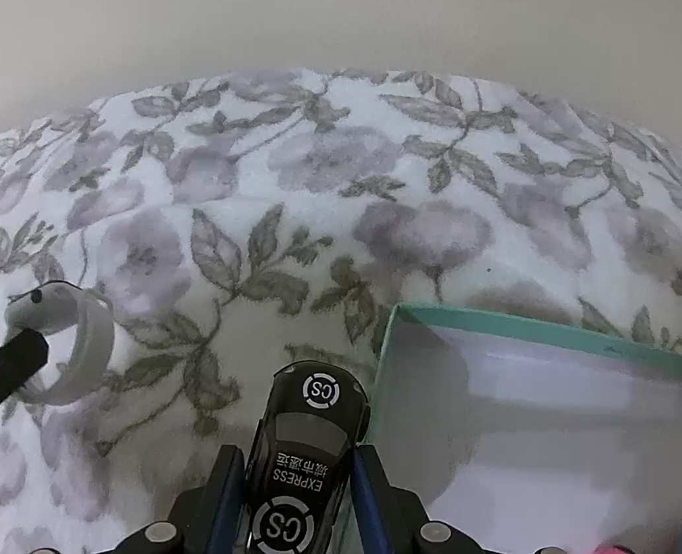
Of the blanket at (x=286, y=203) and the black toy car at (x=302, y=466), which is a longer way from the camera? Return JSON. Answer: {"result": "blanket"}
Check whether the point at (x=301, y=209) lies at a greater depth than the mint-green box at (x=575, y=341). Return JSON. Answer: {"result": true}
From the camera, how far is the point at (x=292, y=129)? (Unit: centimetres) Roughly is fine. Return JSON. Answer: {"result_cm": 26}
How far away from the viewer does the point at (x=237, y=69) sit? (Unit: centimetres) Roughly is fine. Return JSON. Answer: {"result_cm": 31}
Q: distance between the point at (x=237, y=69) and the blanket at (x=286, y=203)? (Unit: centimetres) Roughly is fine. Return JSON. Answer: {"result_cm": 17}
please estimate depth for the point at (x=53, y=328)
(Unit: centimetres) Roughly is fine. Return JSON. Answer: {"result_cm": 15}
